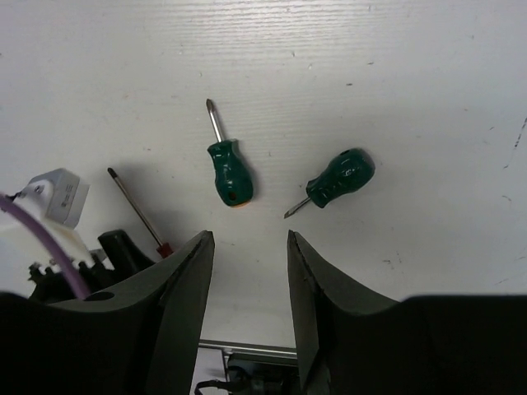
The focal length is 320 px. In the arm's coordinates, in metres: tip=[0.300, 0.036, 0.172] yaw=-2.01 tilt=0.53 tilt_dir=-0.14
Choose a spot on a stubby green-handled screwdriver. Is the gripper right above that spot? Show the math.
Stubby green-handled screwdriver: at (352, 169)
Going straight down, the gripper lands at: (288, 156)
Offset right in the picture ≈ 0.056 m
Offset up in the picture ≈ -0.001 m
Picture right, in the arm's axes = (cos(yaw), sin(yaw)) = (cos(-2.01), sin(-2.01)) = (-0.425, -0.905)
Picture up, in the arm's axes = (-sin(yaw), cos(yaw)) = (0.905, -0.425)
Move = offset right × picture right + offset up × picture up = 0.056 × (-0.425, -0.905) + (-0.001) × (0.905, -0.425) = (-0.025, -0.050) m
New position = tip + move = (0.300, 0.036) + (-0.025, -0.050) = (0.275, -0.014) m
Length of the move = √((-0.025)² + (-0.050)²) = 0.056 m
Lined up (within 0.02 m)? 0.056 ≥ 0.02, so no
